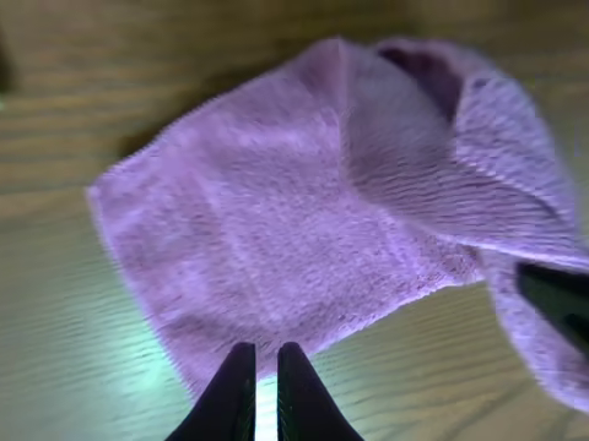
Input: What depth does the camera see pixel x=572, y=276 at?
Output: approx. 0.115 m
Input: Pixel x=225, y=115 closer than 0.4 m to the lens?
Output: yes
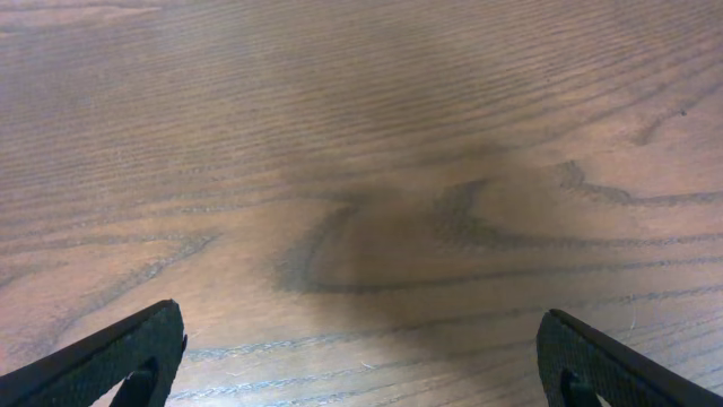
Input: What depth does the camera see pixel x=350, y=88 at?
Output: approx. 0.240 m
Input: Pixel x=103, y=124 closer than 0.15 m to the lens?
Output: no
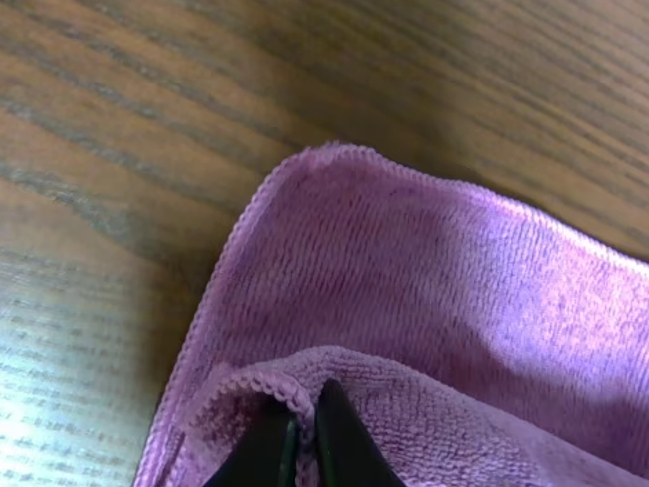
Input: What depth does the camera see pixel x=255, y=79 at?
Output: approx. 0.124 m
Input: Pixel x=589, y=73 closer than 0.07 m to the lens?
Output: no
